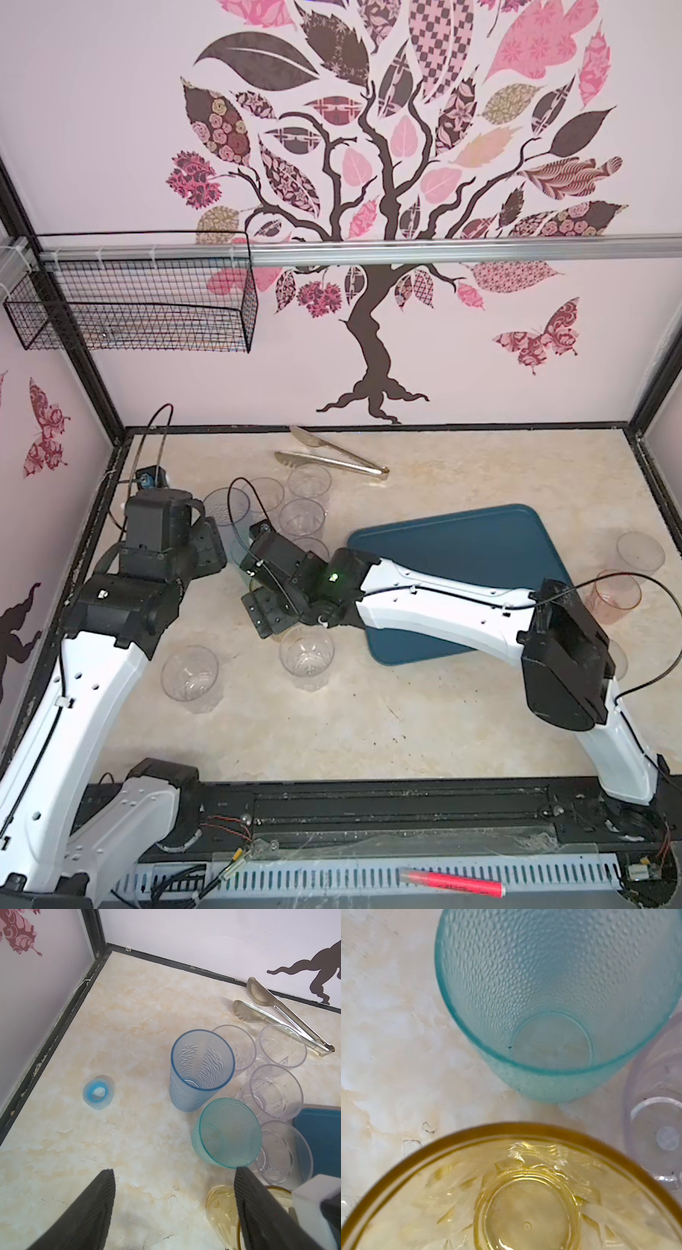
[request] How far away from the viewer does point (379, 1055) sit? In cm, please. Tell me briefly.
[reply] I'd say 23.0 centimetres.
[request] So how far away from us is point (350, 1135) in this picture? In cm, please. Tell me briefly.
[reply] Somewhere near 22.1 centimetres.
[request] Which sits closer to the camera, point (388, 944) or point (403, 1187), in this frame? Tell me briefly.
[reply] I'd say point (403, 1187).
[request] How much larger is the depth of point (471, 926) than that of point (344, 1244)? In cm, please. Tell me briefly.
[reply] Point (471, 926) is farther by 6.0 centimetres.
